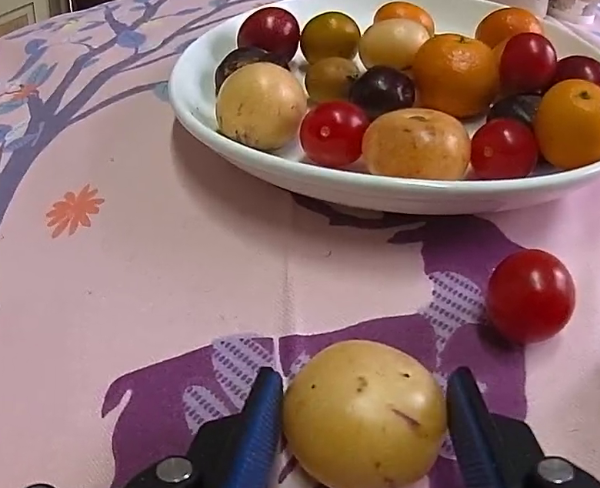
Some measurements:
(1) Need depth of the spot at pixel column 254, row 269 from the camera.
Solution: 0.178 m
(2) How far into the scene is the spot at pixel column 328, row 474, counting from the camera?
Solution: 0.105 m
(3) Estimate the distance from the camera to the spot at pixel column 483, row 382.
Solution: 0.137 m
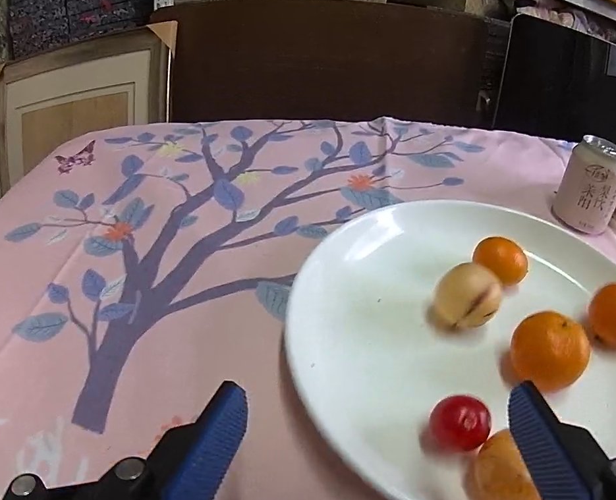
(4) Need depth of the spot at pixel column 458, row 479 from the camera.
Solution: 0.156 m
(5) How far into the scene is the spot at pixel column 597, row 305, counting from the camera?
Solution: 0.213 m
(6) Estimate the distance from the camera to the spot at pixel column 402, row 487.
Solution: 0.137 m
